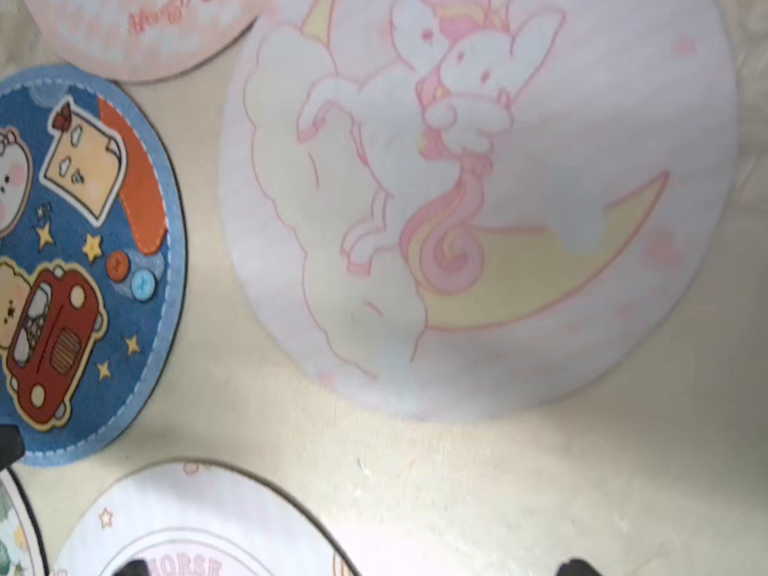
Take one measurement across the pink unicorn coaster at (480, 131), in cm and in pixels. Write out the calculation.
Real size: about 18.1 cm
Edges: (220, 172), (734, 172)
Size in the image = 734 - 220 = 514 px
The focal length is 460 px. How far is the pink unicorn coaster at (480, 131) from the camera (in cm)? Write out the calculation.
Depth = focal length * real size / size in the image = 460 * 18.1 / 514 = 16.2 cm
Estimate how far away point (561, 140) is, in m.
0.153
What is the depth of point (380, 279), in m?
0.174
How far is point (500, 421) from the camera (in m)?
0.160
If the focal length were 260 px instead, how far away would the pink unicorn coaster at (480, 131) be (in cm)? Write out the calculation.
Depth = focal length * real size / size in the image = 260 * 18.1 / 514 = 9.2 cm
